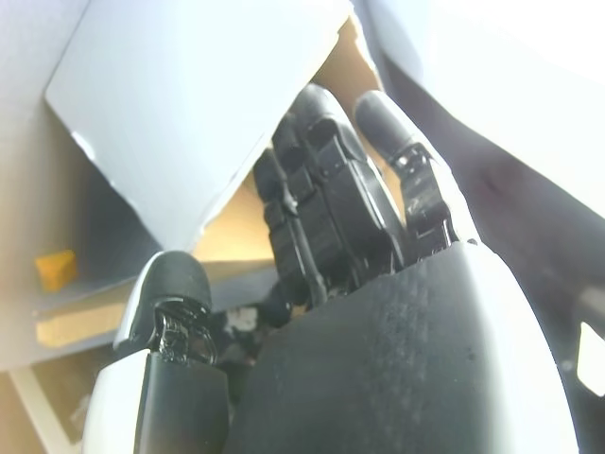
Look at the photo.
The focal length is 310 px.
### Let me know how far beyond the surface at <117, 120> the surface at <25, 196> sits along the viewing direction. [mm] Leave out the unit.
70

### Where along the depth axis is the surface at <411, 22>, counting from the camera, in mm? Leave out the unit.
340

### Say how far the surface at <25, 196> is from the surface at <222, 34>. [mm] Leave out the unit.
227

